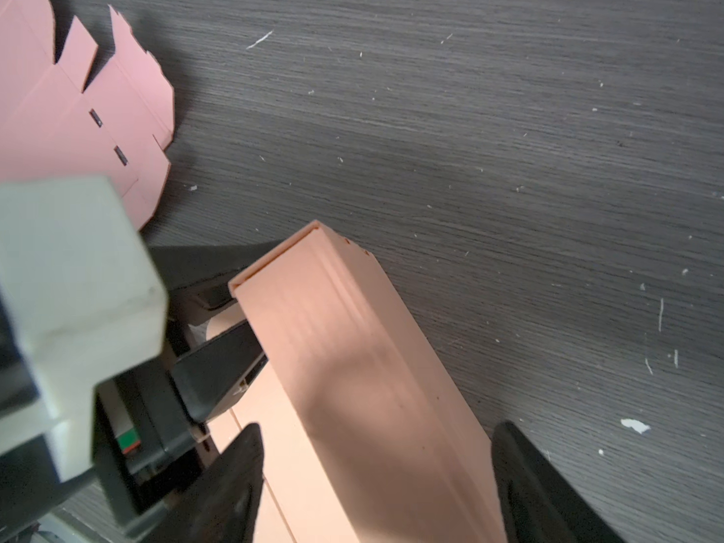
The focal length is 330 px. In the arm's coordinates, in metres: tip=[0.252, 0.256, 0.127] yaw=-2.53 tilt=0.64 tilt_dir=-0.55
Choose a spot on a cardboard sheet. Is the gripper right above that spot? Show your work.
Cardboard sheet: at (18, 124)
Going straight down, the gripper lands at: (389, 421)
Error right in the picture: about -0.370 m
Error up in the picture: about 0.184 m
Picture right, in the arm's axes = (cos(yaw), sin(yaw)) = (cos(-2.53), sin(-2.53)) = (-0.819, -0.574)
Picture up, in the arm's axes = (-sin(yaw), cos(yaw)) = (0.574, -0.819)
Move = error right * picture right + error up * picture up = -0.370 * (-0.819, -0.574) + 0.184 * (0.574, -0.819) = (0.409, 0.062) m
Target = tip + move = (0.252, 0.256) + (0.409, 0.062) = (0.661, 0.318) m
Length of the move = sqrt(0.409^2 + 0.062^2) = 0.414 m
Lined up (within 0.02 m)? 0.414 >= 0.02, so no
